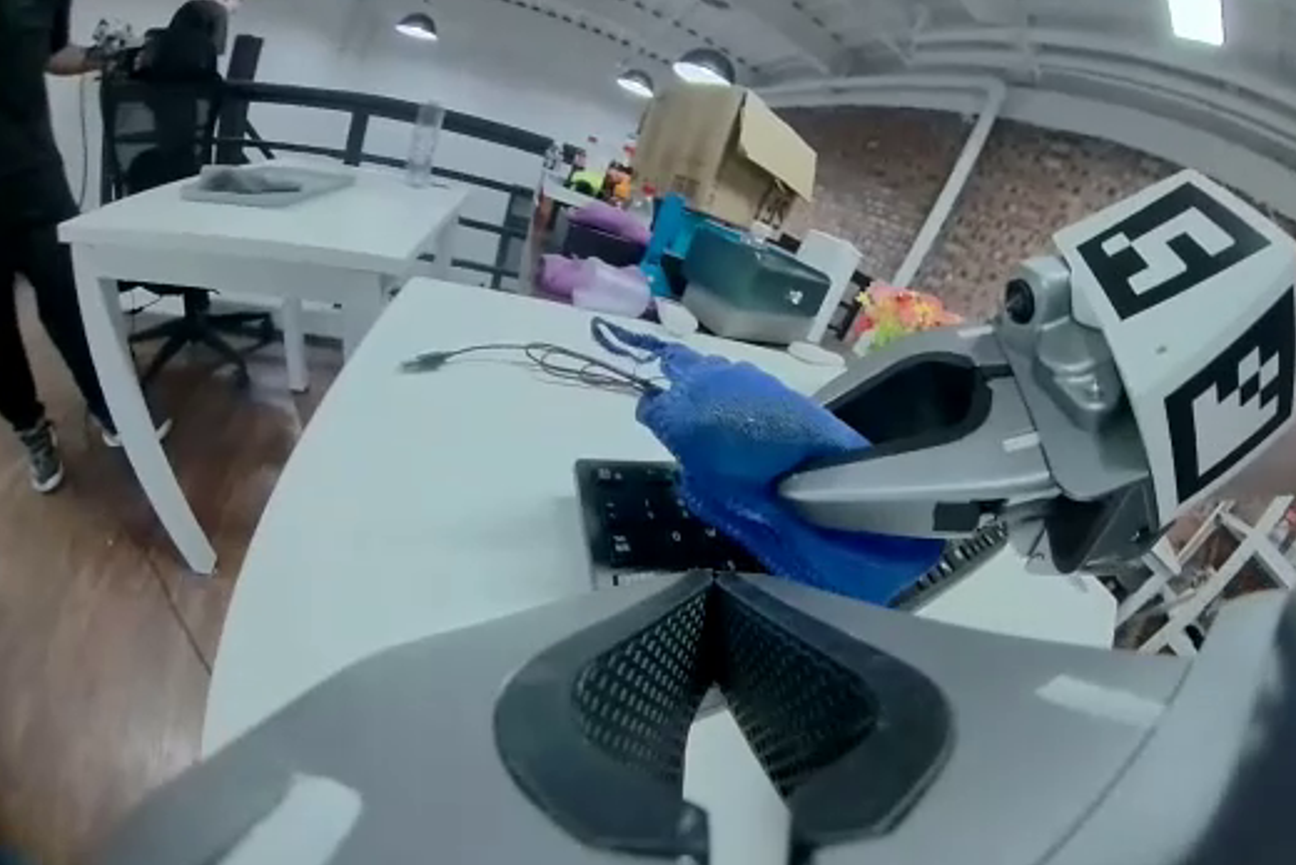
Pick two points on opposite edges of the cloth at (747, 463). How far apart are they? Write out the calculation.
Actual size ~ 6.3 cm
Edges: (706, 519), (801, 394)
Size in the image = sqrt((801 - 706)**2 + (519 - 394)**2) = 157 px
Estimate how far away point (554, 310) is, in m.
0.397
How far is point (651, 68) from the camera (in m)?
3.407
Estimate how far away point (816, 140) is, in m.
3.020
